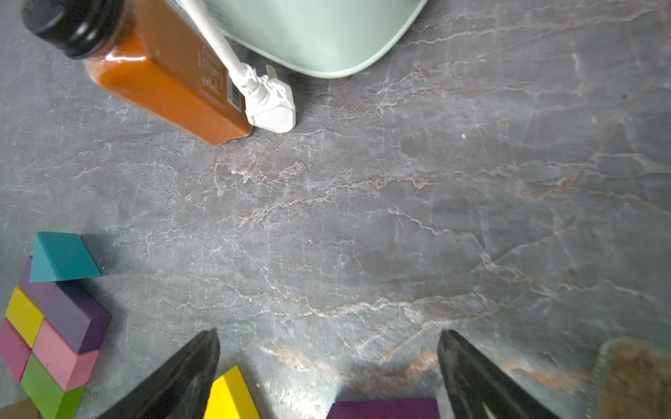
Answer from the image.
Q1. Which one is farther, camera-wise: the brown spice jar at pixel [156, 69] or the surface at [420, 107]?
A1. The surface at [420, 107].

Q2. Less than 40 centimetres from the camera: is that where the teal wedge at pixel [61, 255] is?
A2. Yes.

Q3. The surface at [157, 152] is further than the surface at [455, 115] by how much?
A3. 7.8 centimetres.

Q4. i need the depth for the surface at [439, 43]
A4. 14.9 centimetres.

Q5. What's the distance to the surface at [536, 234] from the camera position?
A5. 12.0 centimetres.

Q6. I want to know how far the surface at [201, 82] is from the camera.
A6. 13.7 centimetres.

Q7. Camera-to-surface at [82, 17] range?
A7. 9.3 centimetres.

Q8. How far off is the teal wedge at pixel [61, 255] from the brown spice jar at pixel [156, 69]?
A8. 20.6 centimetres.

